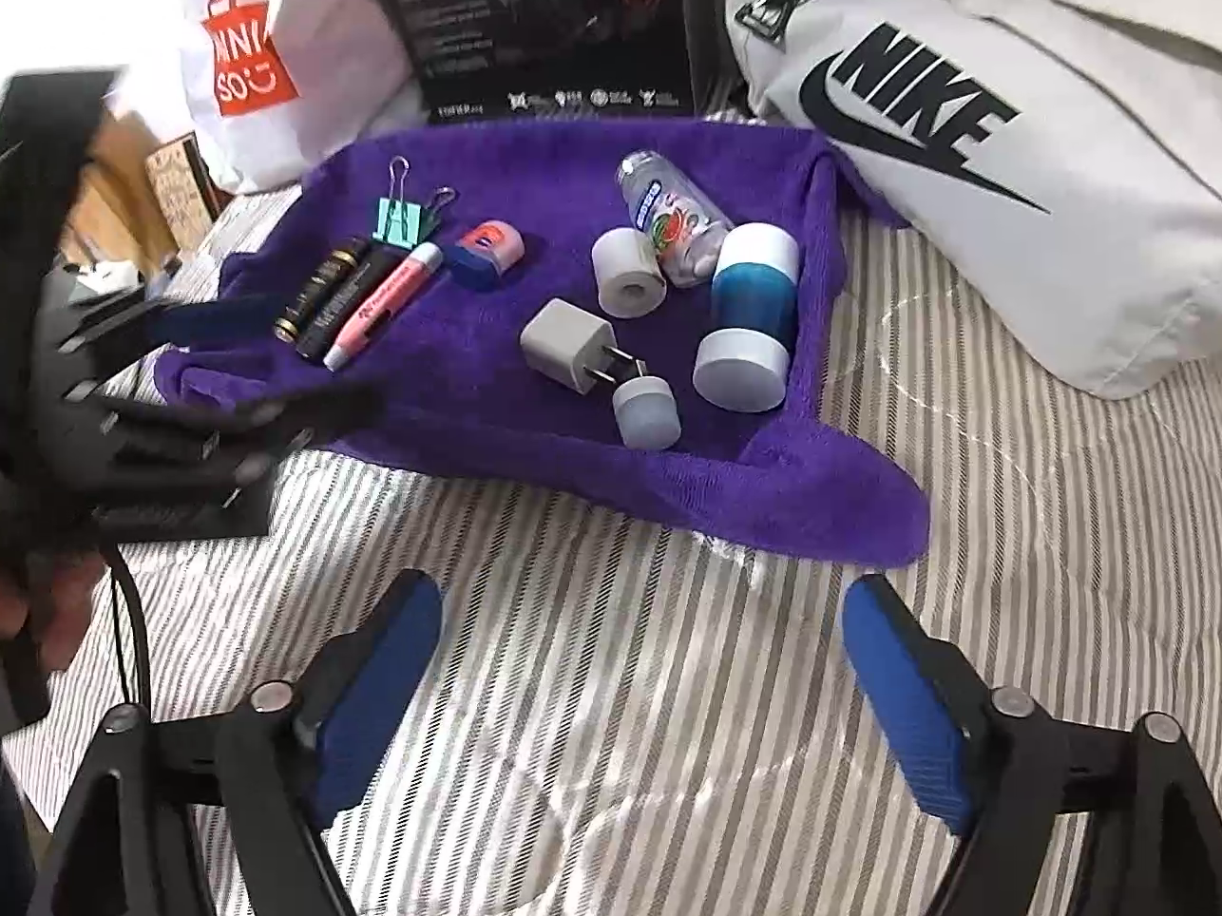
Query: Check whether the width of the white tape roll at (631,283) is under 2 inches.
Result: yes
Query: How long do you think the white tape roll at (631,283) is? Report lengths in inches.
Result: roughly 1.6 inches
